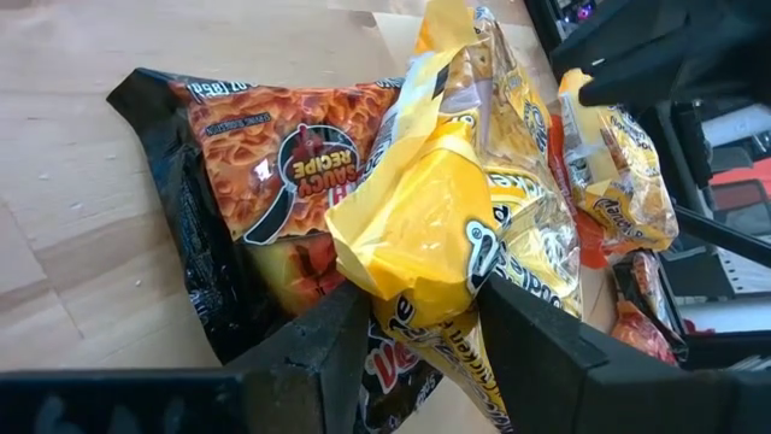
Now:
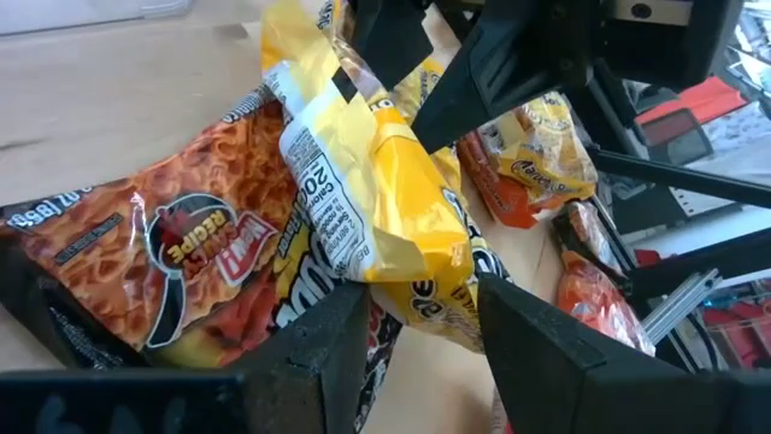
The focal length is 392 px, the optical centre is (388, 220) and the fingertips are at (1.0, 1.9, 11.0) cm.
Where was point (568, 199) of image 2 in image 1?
[637, 248]
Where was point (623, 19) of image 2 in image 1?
out of view
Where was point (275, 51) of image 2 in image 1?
[428, 39]
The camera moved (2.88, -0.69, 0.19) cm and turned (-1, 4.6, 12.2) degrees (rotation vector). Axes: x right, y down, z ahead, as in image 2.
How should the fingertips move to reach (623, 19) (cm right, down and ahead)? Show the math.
In image 1: out of view, so can't triangulate
Depth by eye ≈ 13.7 cm
Right of the camera = (x - centre x) * depth / focal length = (623 - 388) * 13.7 / 392 = 8.2 cm
Down from the camera = (y - centre y) * depth / focal length = (19 - 220) * 13.7 / 392 = -7.0 cm
Offset = (right, down, depth) - fingertips = (8.2, -7.0, 13.7) - (1.0, 1.9, 11.0) = (7.2, -8.9, 2.7) cm
Between the fingers? no
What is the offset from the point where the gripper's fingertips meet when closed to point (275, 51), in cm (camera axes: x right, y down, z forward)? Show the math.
In image 1: (428, 39)
Lens distortion: small
With the camera's turn undone = (428, 39) rotated by (1, -4.6, -12.2) degrees = (357, 30)
Shift in x = 357 - 275 = 82 px
Pixels from centre = 357 - 388 = -31 px
Depth = (focal length * move right - pixels from centre * move ahead) / shift = (392 * 2.88 - (-31) * 0.19) / 82 = (1128.96 - (-5.89)) / 82 = 1134.85 / 82 = 13.8 cm
Right of the camera = (x - centre x) * depth / focal length = (275 - 388) * 13.8 / 392 = -4.0 cm
Down from the camera = (y - centre y) * depth / focal length = (51 - 220) * 13.8 / 392 = -5.9 cm
Offset = (right, down, depth) - fingertips = (-4.0, -5.9, 13.8) - (1.0, 1.9, 11.0) = (-5.0, -7.8, 2.8) cm
Between the fingers? no
